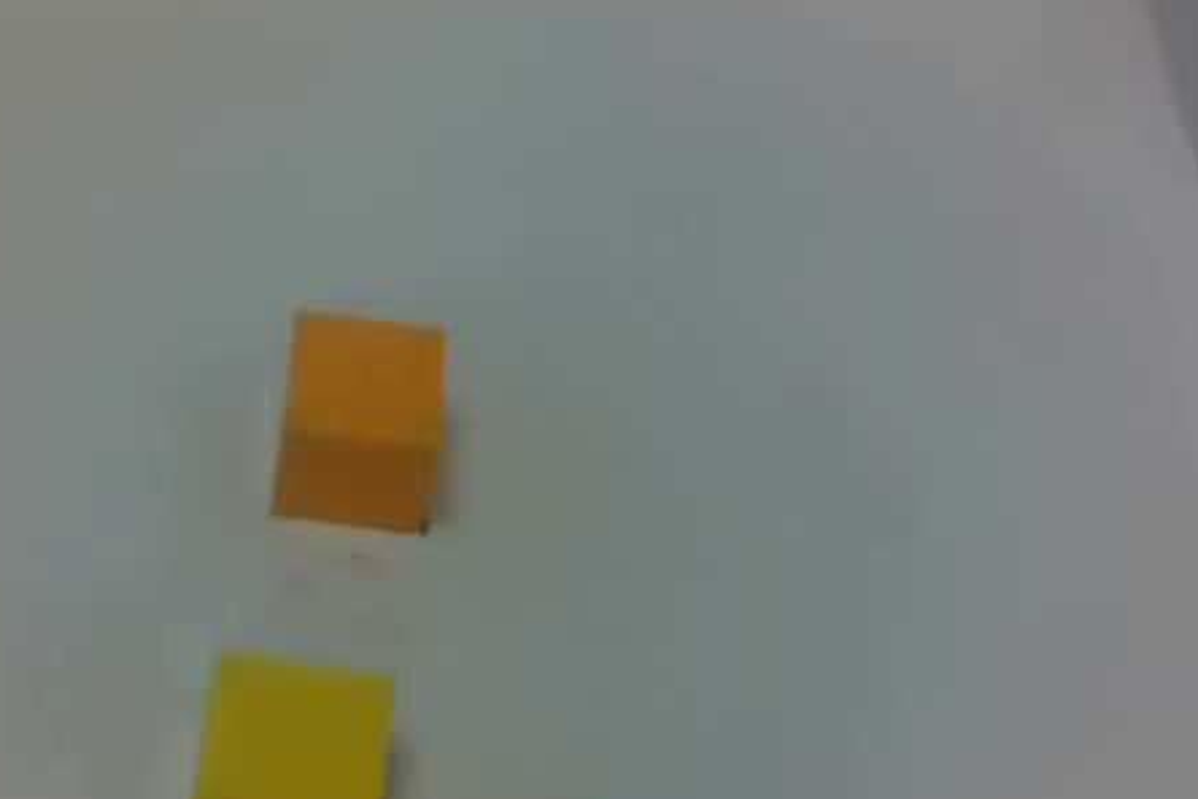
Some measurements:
Query: The orange block less wide than 3 inches?
[A] No [B] Yes
Result: [B] Yes
Query: How far are the orange block at (362, 425) and the yellow cube at (295, 738) from each other?
[A] 5.1 inches [B] 7.2 inches [C] 2.5 inches [D] 3.6 inches
Result: [D] 3.6 inches
